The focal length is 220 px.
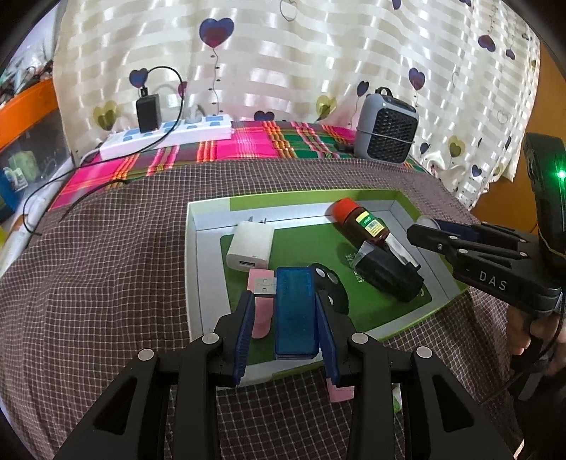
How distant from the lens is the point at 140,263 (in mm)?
162

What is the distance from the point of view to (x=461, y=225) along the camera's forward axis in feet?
0.489

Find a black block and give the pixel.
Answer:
(389, 274)

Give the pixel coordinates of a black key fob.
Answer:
(333, 290)

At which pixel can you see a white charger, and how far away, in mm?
[250,245], 168 mm

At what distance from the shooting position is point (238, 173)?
27.0 centimetres

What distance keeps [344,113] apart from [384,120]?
0.189 metres

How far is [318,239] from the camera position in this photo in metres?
0.209

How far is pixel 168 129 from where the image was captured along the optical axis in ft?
1.017

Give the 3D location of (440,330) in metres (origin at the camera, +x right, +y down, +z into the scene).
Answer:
(0.153, 0.087, 0.156)

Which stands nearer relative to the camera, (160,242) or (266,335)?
(266,335)

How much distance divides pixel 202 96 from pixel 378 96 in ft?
1.090

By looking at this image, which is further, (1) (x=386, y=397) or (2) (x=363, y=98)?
(2) (x=363, y=98)

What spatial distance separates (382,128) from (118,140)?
46.3 cm

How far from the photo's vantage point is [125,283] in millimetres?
148

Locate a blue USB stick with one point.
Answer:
(294, 315)

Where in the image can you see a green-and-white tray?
(193, 268)

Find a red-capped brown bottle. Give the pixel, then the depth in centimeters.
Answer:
[361,220], 19.3 centimeters

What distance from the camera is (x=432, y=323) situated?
0.160m

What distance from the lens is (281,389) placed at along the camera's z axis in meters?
0.119

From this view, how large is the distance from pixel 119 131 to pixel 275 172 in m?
0.395

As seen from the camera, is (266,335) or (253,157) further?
(253,157)

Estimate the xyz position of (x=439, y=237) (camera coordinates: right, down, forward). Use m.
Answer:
(0.123, -0.002, 0.138)
